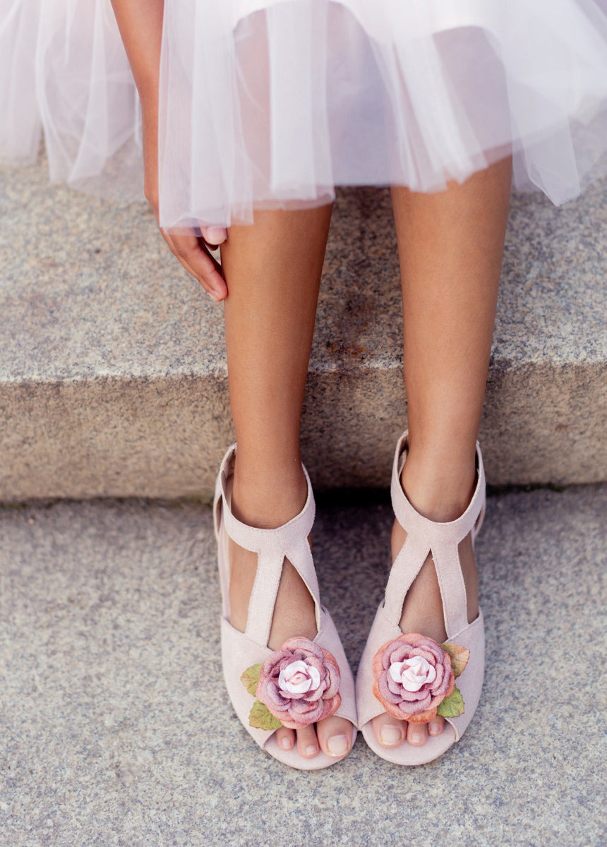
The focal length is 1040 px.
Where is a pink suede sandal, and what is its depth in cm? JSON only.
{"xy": [415, 656], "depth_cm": 55.1}
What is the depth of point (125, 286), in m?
0.662
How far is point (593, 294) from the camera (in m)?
0.637
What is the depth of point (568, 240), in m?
0.662
